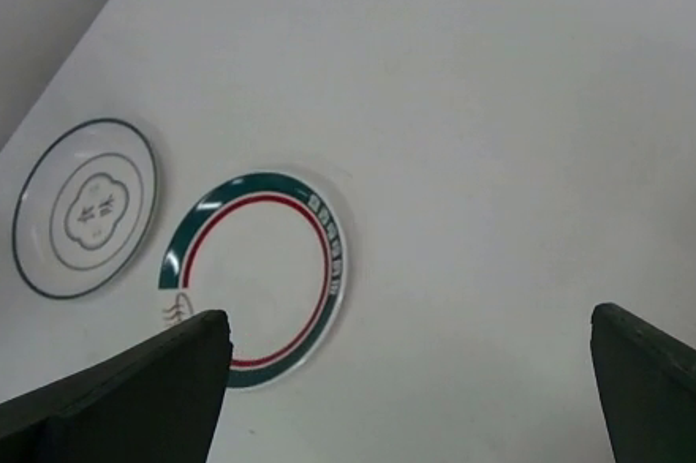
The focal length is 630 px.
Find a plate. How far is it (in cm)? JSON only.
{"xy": [89, 195], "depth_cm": 60.4}
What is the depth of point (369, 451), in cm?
44.2
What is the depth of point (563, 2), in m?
0.485
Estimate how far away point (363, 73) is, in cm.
53.3
